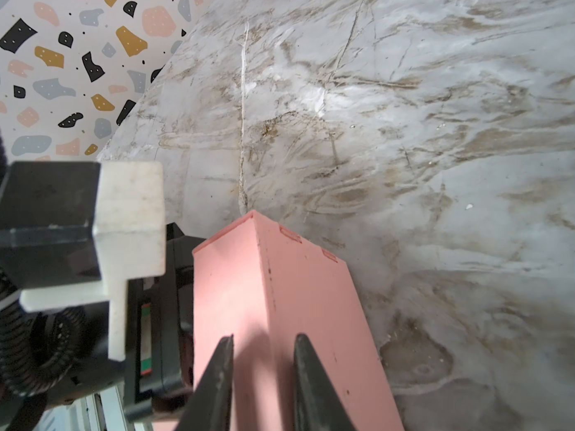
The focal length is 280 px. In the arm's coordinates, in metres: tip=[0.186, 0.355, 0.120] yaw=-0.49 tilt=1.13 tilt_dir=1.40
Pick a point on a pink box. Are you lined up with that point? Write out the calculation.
Pink box: at (305, 290)
Spot straight below the gripper: (259, 350)
Gap right in the picture ≈ 0.008 m
Gap up in the picture ≈ 0.023 m
Picture right, in the arm's axes = (cos(yaw), sin(yaw)) = (cos(-0.49), sin(-0.49)) = (0.882, -0.471)
Picture up, in the arm's axes = (-sin(yaw), cos(yaw)) = (0.471, 0.882)
Move = gap right × picture right + gap up × picture up = 0.008 × (0.882, -0.471) + 0.023 × (0.471, 0.882) = (0.018, 0.017) m
New position = tip + move = (0.186, 0.355) + (0.018, 0.017) = (0.204, 0.372) m
Length of the move = √(0.018² + 0.017²) = 0.025 m
Lined up (within 0.02 m)? 0.025 ≥ 0.02, so no
